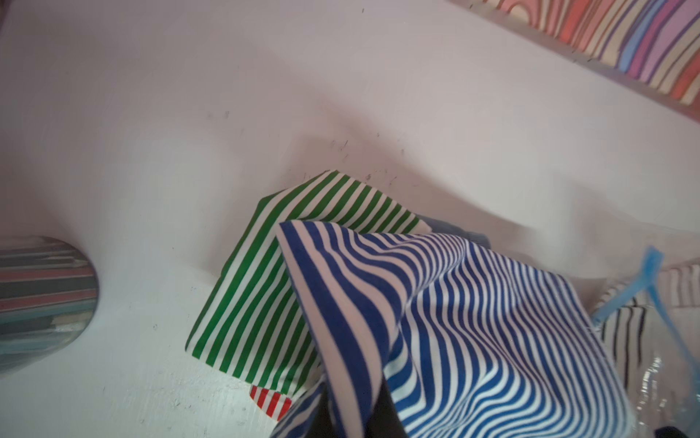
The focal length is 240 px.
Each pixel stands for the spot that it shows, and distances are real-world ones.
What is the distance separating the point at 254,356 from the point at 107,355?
129 millimetres

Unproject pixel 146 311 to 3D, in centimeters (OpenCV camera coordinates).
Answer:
(-16.5, 7.2, 19.6)

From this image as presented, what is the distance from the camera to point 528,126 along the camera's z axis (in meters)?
0.274

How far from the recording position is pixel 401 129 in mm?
244

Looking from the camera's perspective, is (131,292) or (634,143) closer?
(131,292)

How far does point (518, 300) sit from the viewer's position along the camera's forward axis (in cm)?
20.8

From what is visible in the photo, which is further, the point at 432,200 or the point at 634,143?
the point at 634,143

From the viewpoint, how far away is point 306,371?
6.68 inches

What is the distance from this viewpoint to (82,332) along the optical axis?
187 mm

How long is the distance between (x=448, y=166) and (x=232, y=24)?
238 mm

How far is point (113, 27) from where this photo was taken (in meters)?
0.201

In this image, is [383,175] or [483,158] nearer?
[383,175]

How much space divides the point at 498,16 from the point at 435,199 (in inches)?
8.62

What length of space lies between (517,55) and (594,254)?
231mm

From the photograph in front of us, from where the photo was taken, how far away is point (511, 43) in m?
0.276

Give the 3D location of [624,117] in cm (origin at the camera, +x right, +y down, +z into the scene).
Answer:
(33.9, -11.3, 30.2)

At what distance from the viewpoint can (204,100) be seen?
21.1cm

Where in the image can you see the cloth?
[473,322]
